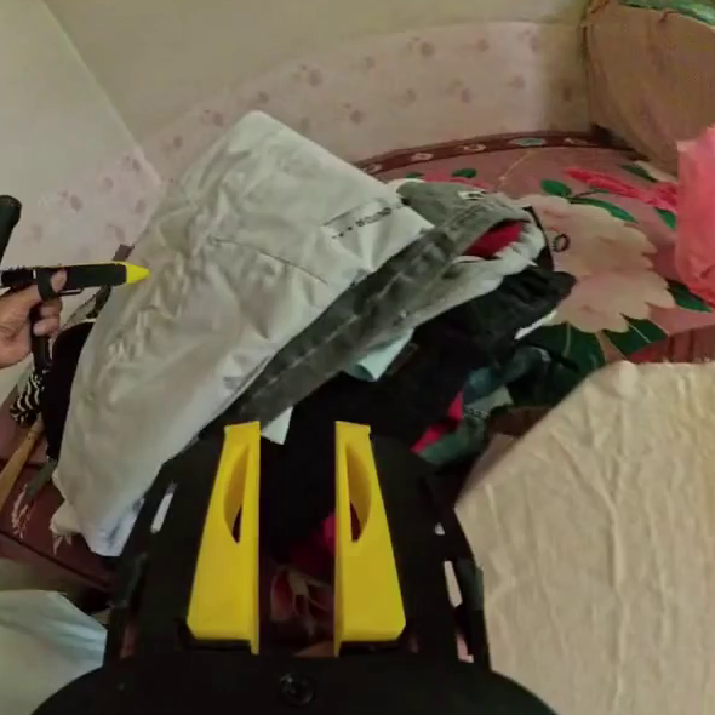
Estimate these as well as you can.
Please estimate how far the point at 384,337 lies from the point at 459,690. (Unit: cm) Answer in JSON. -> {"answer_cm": 25.1}
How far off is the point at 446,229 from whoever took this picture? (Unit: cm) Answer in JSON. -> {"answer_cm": 30.0}
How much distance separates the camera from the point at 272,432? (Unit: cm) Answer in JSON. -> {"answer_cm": 26.9}
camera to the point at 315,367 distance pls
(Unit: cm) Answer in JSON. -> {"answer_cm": 27.2}
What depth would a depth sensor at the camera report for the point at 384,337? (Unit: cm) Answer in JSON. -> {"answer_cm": 27.8}
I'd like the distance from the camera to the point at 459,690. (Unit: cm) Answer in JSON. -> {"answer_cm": 3.7}
